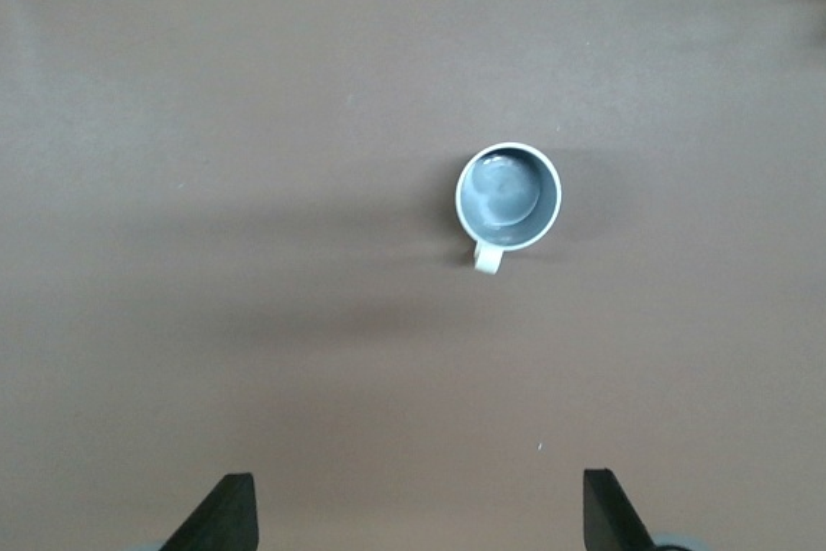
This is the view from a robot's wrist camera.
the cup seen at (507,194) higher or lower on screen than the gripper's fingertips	higher
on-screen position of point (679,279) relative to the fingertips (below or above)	above
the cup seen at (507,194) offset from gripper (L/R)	6.1 centimeters to the right
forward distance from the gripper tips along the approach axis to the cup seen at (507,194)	37.7 centimeters
